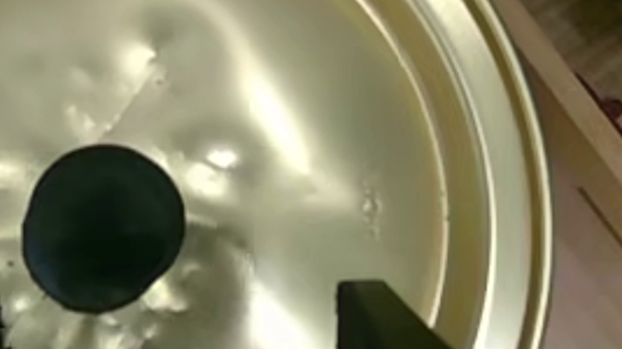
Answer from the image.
### Between the black knob at <103, 226> and the lid at <210, 12>, what's the distance, in inches? Say it as you would aloud.
two inches

### Grasp planning: width of the black knob at <103, 226>, in inches? Say it as you would aloud.
one inch

### What's the range from the camera to the black knob at <103, 226>, in inches? Say it as you would aloud.
six inches

